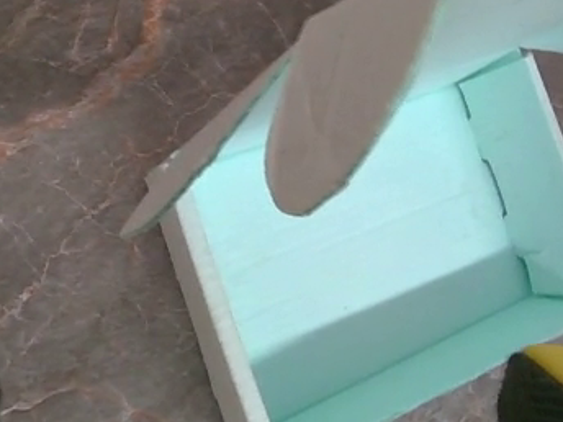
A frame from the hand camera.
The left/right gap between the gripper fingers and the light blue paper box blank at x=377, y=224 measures 51 millimetres right.
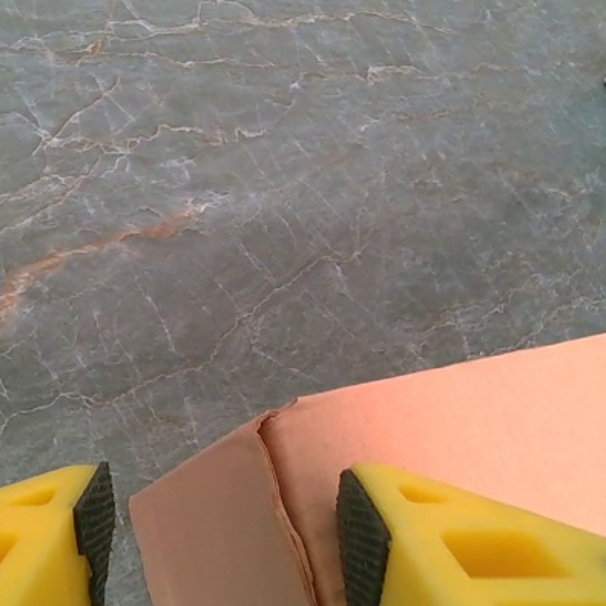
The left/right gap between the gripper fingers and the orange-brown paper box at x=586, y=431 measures 71 millimetres right.
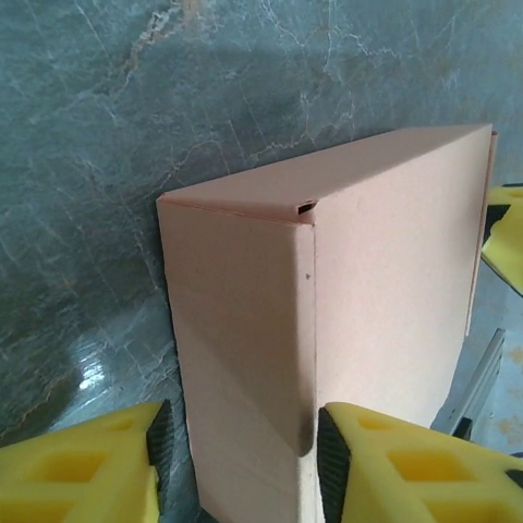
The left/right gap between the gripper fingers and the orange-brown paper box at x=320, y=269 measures 15 millimetres right.
